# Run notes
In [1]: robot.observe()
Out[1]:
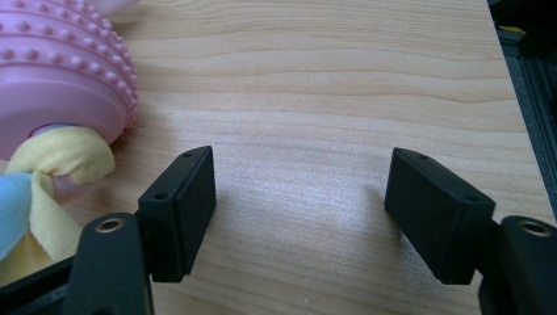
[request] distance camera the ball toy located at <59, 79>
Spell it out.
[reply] Eight centimetres
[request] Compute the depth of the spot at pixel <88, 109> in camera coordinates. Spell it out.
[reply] Eight centimetres
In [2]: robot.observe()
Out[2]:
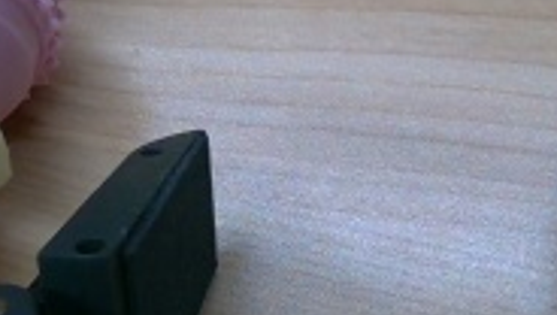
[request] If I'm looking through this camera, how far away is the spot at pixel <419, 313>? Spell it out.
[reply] Ten centimetres
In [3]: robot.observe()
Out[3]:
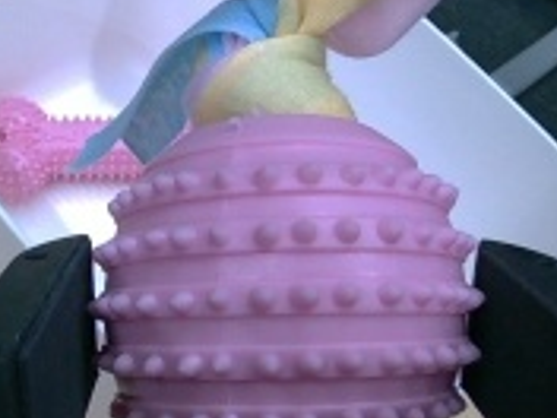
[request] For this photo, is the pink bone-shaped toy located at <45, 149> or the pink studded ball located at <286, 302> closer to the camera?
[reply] The pink studded ball
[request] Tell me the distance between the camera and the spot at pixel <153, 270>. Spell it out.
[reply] Eight centimetres
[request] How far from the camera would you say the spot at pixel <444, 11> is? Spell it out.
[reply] One hundred fifty-eight centimetres
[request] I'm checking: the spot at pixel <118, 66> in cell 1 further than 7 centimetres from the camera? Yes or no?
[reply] Yes
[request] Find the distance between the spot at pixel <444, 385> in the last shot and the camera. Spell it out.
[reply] Nine centimetres
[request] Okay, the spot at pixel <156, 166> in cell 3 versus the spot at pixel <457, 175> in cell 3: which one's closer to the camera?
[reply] The spot at pixel <156, 166> in cell 3
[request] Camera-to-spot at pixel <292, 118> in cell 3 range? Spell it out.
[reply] Nine centimetres
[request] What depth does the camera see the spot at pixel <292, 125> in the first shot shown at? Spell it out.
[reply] Twelve centimetres
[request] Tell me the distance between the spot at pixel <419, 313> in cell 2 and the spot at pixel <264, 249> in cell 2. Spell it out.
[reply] Three centimetres
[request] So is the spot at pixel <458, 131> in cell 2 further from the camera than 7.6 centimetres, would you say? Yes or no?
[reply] Yes
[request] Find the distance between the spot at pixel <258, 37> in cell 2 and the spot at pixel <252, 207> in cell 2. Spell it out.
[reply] Four centimetres
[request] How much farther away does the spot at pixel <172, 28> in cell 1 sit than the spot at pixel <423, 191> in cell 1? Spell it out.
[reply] Eight centimetres
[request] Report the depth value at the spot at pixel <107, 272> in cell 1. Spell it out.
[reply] Five centimetres
